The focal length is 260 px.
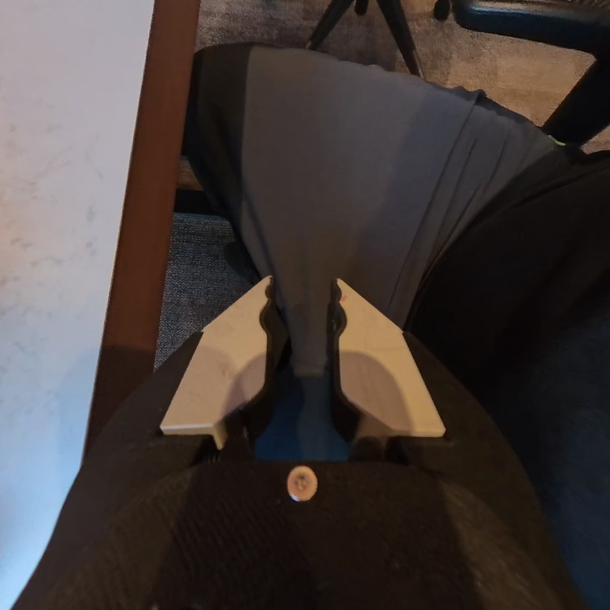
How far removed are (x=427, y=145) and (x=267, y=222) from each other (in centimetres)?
13.2

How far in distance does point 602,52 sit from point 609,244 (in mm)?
156

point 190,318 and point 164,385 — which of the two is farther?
point 190,318

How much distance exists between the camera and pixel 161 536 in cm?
4.3

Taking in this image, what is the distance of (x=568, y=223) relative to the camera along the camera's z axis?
0.139m

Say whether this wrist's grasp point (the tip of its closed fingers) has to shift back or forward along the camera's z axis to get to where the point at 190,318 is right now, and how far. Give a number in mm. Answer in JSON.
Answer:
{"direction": "forward", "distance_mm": 592}

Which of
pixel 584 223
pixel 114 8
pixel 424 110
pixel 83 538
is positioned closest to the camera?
pixel 83 538

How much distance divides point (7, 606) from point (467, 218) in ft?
0.883

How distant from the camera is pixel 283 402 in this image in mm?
184

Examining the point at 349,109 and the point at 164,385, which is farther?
the point at 349,109

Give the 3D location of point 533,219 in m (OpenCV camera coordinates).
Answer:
(0.140, -0.052, 0.156)

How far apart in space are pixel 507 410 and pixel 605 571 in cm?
5.2

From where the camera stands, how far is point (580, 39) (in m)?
0.160

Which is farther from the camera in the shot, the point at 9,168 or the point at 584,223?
the point at 584,223

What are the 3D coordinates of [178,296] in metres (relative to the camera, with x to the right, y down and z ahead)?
(-0.371, -0.026, 0.749)

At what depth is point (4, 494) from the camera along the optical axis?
2.86 inches

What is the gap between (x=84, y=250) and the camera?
0.272ft

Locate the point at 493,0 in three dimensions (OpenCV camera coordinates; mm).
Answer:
(114, -184, 155)

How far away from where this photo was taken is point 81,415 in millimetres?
76

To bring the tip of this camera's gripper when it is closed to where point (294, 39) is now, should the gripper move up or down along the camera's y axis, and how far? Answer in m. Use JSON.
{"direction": "up", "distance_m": 0.862}

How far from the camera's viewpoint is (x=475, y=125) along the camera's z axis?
193 millimetres

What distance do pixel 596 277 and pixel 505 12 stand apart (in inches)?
6.79

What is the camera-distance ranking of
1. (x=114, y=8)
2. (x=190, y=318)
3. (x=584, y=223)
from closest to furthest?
(x=114, y=8) → (x=584, y=223) → (x=190, y=318)

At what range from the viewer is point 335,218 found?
7.41 inches

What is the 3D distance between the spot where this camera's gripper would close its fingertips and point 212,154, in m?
0.138

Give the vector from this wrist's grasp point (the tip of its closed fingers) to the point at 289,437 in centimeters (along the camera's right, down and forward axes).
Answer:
(-1.0, 10.7, 2.4)
